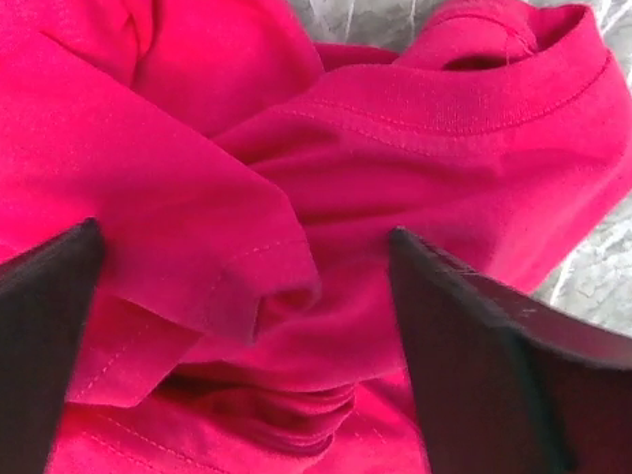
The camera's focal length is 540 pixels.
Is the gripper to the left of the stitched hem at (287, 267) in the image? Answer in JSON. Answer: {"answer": true}
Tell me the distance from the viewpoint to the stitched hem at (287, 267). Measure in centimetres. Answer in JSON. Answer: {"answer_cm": 14}
